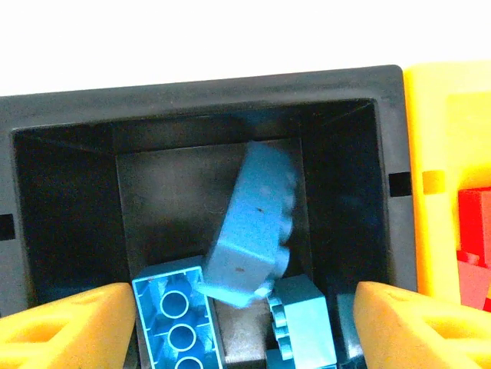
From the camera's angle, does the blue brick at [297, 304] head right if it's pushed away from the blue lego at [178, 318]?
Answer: Yes
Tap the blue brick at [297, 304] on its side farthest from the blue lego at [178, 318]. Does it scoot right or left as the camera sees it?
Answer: Left
